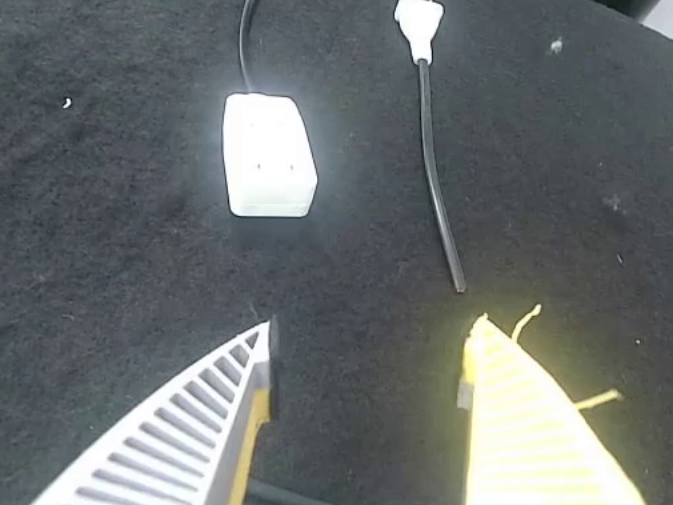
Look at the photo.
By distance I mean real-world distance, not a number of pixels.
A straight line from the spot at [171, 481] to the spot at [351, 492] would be 11cm long.
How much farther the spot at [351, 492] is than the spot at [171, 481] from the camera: 9cm.
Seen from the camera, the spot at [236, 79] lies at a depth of 26cm.
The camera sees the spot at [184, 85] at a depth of 25cm.
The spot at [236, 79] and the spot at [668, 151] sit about 23cm from each other.
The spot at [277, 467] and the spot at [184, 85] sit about 16cm from each other.
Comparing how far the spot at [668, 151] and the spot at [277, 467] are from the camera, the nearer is the spot at [277, 467].
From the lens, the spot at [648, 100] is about 34cm away.
